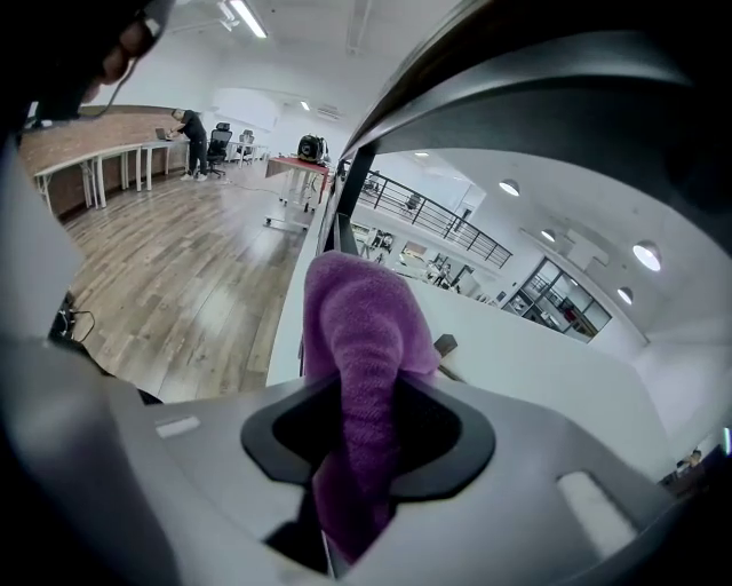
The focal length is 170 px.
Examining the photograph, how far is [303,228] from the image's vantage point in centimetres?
203.6

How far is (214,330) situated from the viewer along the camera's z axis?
735 mm

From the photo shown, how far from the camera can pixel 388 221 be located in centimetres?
450.2

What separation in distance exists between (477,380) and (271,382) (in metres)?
1.580

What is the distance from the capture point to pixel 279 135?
4.976 m

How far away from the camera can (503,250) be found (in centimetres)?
585.4

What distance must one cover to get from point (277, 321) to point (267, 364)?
288mm

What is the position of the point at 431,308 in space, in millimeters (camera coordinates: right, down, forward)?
(793, 278, 2087)

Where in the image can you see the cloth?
[356,345]

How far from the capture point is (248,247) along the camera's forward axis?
54.23 inches

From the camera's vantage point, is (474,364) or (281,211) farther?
(281,211)

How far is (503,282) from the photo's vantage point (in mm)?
6259

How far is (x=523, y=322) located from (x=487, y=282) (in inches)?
285.08

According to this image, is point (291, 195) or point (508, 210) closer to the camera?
point (291, 195)

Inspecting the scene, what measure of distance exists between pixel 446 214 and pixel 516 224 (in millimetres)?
3016

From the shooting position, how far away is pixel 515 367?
101.5cm

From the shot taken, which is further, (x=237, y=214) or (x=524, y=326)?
(x=237, y=214)

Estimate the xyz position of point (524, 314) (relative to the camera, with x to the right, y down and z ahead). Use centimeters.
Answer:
(615.3, 110.0, 540.2)
